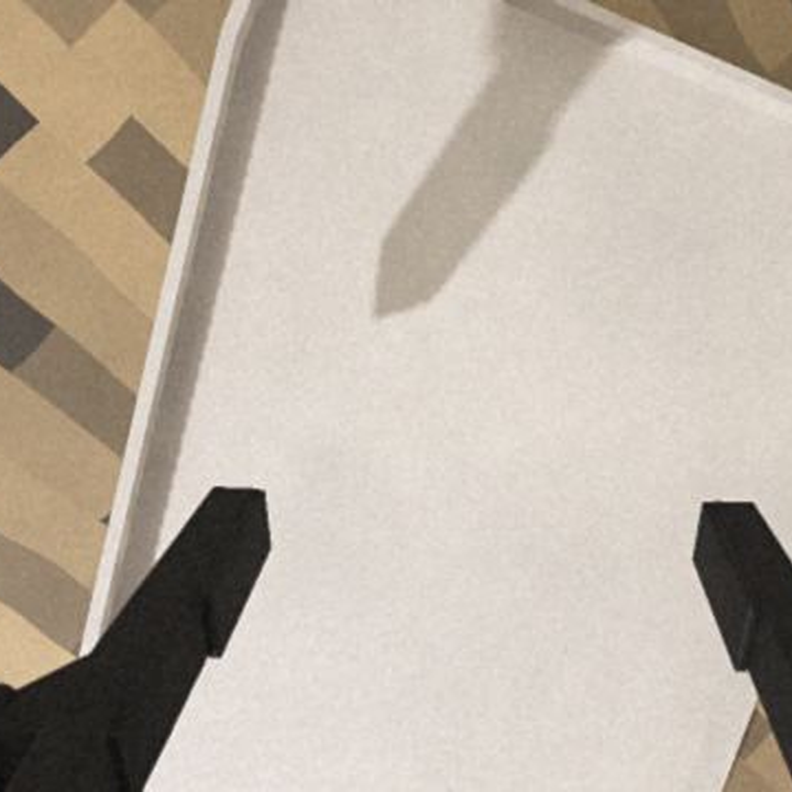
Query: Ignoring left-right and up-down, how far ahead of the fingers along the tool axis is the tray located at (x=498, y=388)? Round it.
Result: 5 cm or so.
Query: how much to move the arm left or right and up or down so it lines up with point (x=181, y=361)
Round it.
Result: The offset is 7 cm left and 2 cm up.
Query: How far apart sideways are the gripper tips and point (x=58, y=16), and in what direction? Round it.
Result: Probably 9 cm left.
